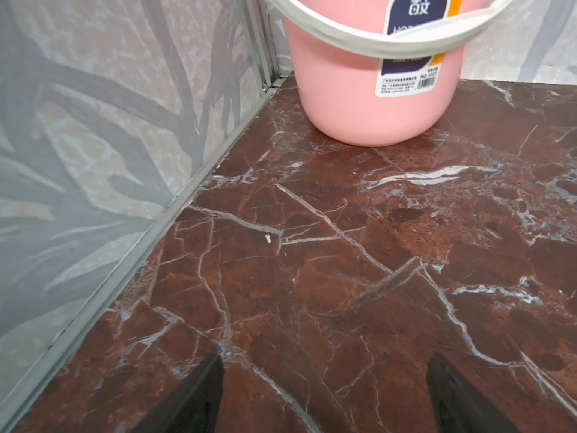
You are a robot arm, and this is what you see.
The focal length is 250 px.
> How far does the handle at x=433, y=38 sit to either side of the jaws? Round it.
Best guess: 3 inches to the right.
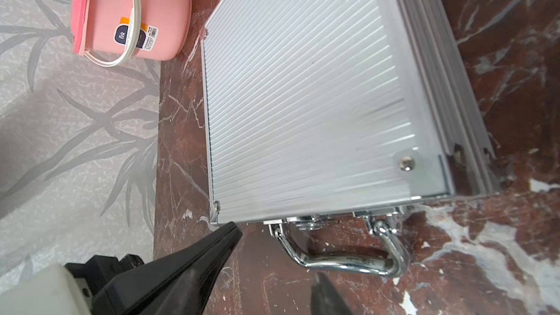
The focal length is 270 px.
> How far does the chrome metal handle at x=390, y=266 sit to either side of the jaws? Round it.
Best guess: 3 inches to the right.
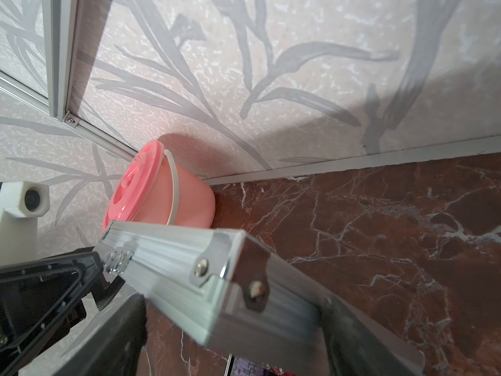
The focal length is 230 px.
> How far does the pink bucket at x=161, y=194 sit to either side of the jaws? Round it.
Best guess: 5 inches to the left.
